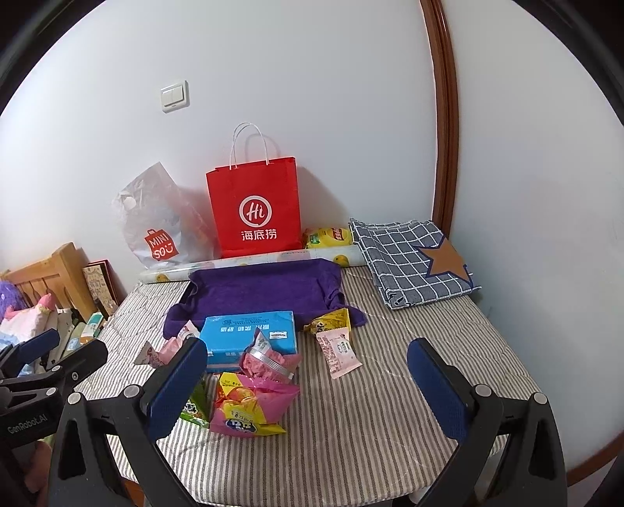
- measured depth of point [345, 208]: 0.715 m.
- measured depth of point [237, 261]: 0.598 m.
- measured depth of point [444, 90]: 0.471 m.
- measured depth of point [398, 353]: 0.370 m.
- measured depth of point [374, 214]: 0.730 m.
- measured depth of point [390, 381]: 0.321 m.
